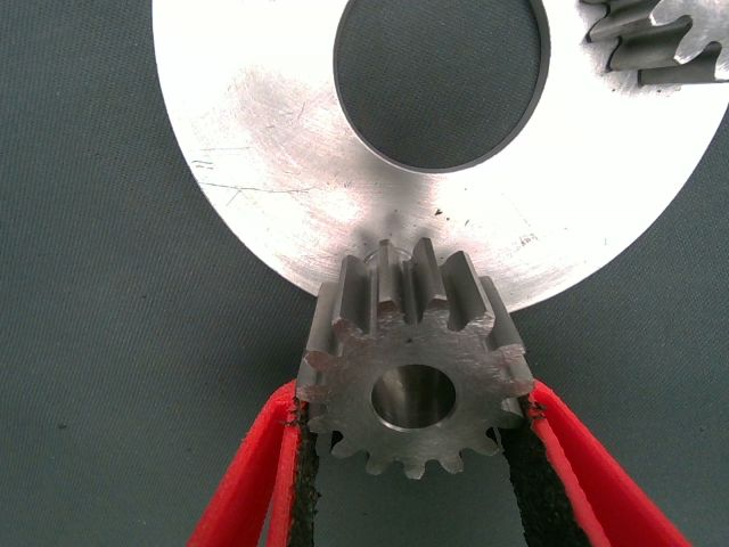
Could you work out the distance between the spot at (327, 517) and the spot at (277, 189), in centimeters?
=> 12.4 cm
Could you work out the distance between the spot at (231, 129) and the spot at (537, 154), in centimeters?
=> 7.6 cm
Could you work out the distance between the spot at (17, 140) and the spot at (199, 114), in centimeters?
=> 5.6 cm
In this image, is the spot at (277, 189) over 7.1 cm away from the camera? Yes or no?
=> yes
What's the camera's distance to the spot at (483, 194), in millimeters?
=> 112 mm
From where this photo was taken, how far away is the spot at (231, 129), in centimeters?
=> 10.9 cm
